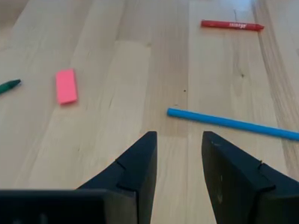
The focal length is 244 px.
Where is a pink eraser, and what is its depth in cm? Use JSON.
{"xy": [67, 86], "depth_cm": 26.6}
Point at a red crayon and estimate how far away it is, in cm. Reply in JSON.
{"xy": [231, 25], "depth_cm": 33.1}
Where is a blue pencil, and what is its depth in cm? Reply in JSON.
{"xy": [246, 127], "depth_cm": 24.5}
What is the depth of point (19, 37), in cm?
31.4
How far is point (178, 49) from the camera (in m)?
0.308
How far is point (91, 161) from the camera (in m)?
0.225
